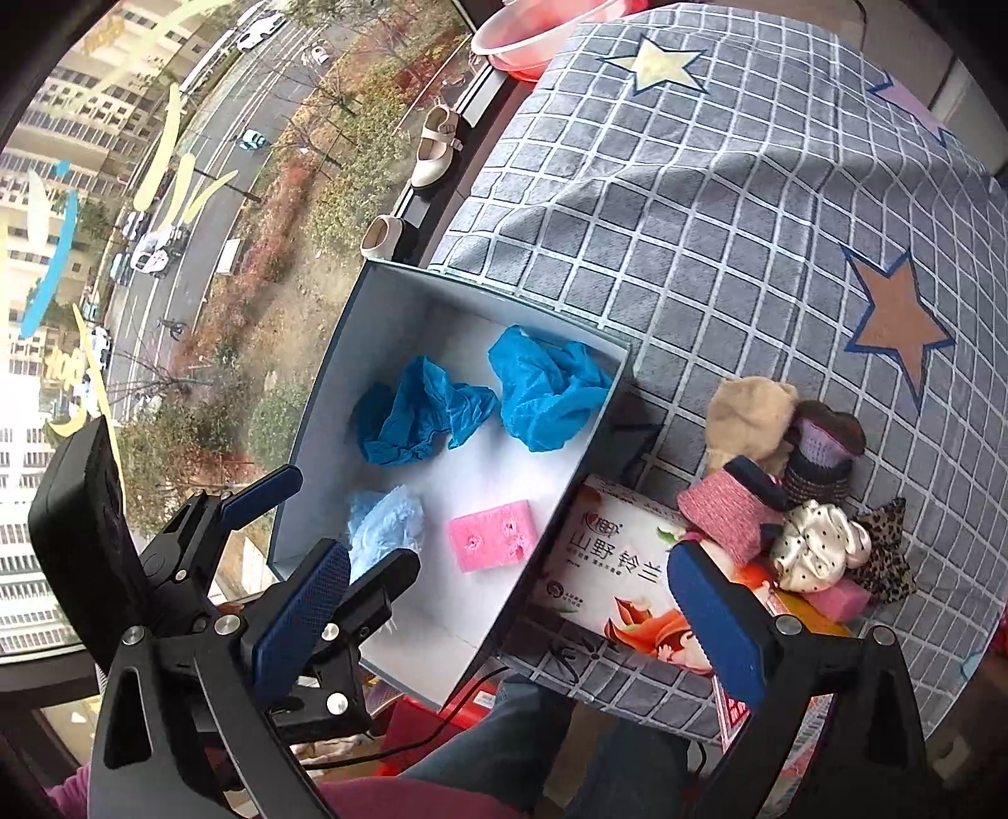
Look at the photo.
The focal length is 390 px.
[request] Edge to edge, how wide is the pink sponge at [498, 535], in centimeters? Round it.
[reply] 5 centimetres
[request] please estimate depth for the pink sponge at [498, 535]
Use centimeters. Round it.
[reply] 29 centimetres
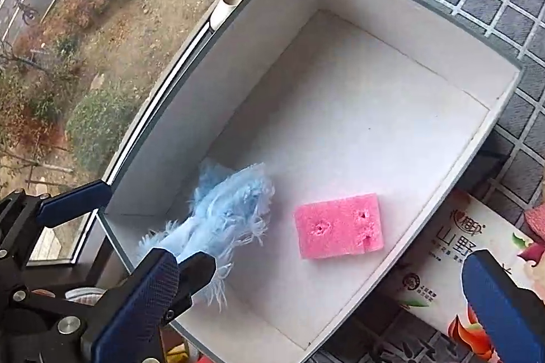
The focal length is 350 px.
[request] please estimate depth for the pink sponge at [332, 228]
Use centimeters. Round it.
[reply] 27 centimetres
